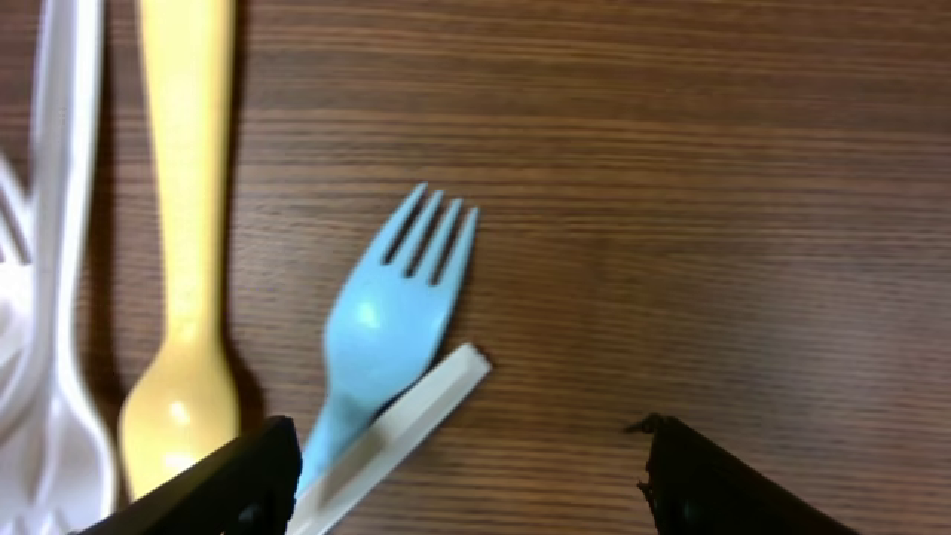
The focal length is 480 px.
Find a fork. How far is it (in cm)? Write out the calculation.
Pixel: (391, 312)
Edges: (327, 323), (425, 368)
Size in the image = √((425 − 327)² + (368 − 323)²) = 108 px
Real size ≈ 2.7 cm
Depth = focal length × real size ÷ size in the image = 480 × 2.7 ÷ 108 = 12.0 cm
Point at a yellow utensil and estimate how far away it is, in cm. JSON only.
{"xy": [180, 409], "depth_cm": 11.0}
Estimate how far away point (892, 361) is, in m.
0.13
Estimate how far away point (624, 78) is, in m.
0.13
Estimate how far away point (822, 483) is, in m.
0.13
